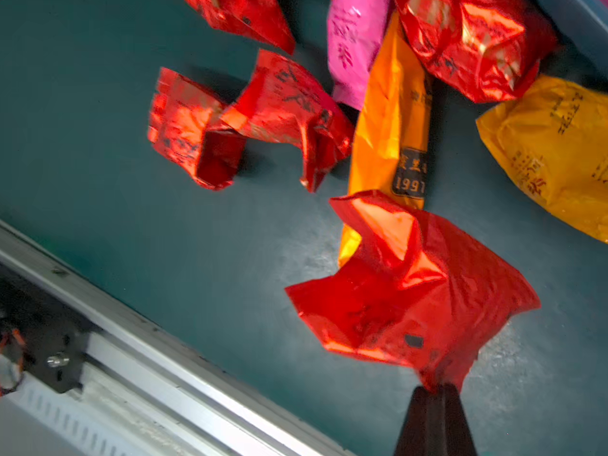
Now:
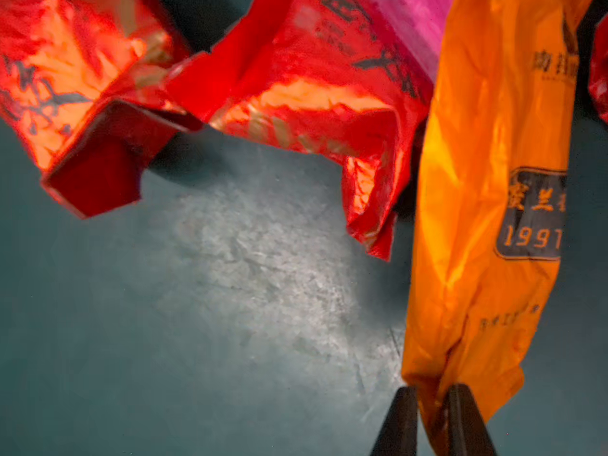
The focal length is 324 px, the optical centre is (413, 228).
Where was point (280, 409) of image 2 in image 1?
hidden
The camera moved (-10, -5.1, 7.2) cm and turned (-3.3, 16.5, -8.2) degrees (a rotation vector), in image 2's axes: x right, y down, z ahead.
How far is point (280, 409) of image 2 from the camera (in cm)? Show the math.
Same point in image 1: hidden, so can't triangulate
Depth by eye: about 14.0 cm
